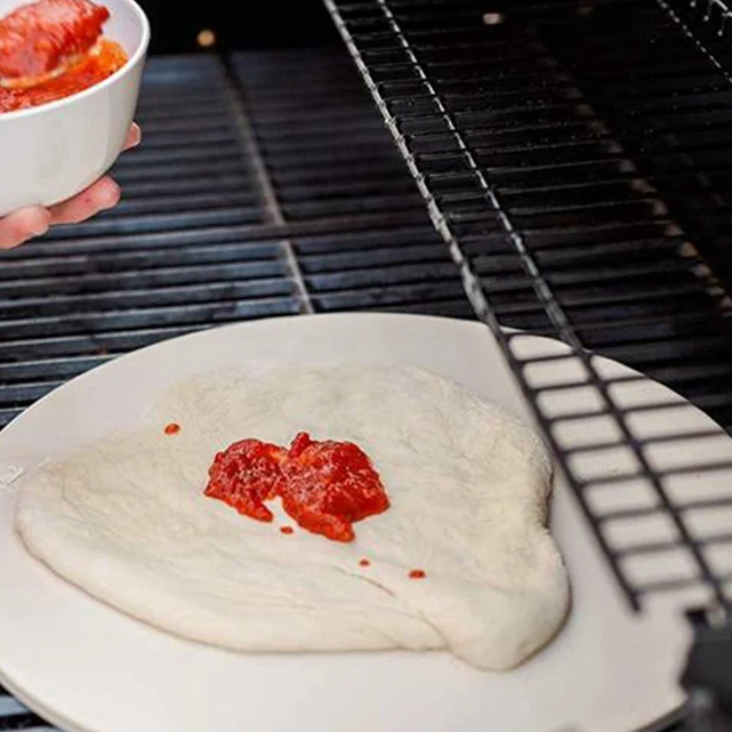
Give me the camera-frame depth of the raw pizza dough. The camera is 1.037 m from the raw pizza dough.
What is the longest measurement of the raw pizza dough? It's 0.244 m long.
